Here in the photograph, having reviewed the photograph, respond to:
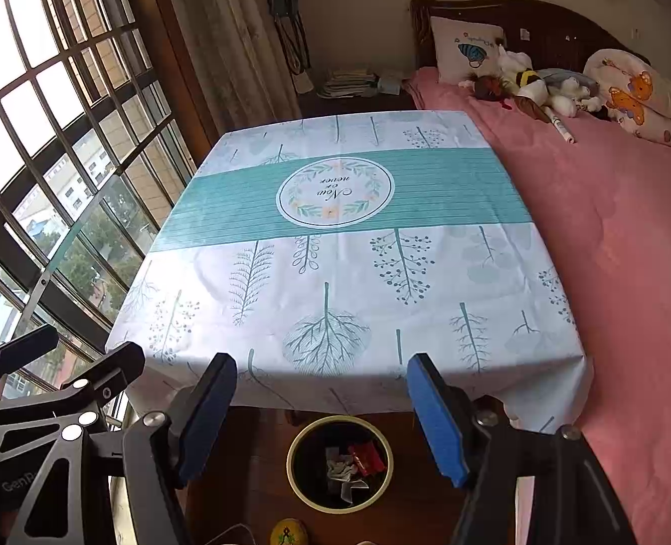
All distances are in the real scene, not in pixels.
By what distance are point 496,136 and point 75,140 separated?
1218mm

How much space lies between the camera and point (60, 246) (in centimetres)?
49.0

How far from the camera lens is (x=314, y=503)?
0.544 meters

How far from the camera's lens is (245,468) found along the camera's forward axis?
0.802 meters

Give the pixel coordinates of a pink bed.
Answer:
(632, 259)

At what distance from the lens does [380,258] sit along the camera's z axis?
1.335 ft

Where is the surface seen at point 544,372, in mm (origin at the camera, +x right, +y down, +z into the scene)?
(249, 118, 290)

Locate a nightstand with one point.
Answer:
(356, 106)

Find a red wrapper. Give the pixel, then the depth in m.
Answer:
(369, 458), 0.666 m

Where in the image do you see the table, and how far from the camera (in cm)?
(341, 269), 40.6 cm

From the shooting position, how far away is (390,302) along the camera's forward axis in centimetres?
36.3

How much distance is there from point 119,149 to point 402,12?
1.465 metres

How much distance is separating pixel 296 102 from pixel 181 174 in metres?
0.617

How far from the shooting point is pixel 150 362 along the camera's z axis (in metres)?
0.369

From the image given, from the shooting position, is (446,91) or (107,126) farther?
(446,91)

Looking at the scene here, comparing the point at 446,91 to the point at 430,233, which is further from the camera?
the point at 446,91

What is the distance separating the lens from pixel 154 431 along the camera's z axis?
0.069 meters

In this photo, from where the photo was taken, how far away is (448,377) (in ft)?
0.985

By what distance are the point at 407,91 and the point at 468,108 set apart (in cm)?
37.1

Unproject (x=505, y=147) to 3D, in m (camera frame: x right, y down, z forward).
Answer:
(0.523, -0.380, 0.786)

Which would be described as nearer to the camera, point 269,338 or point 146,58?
point 269,338
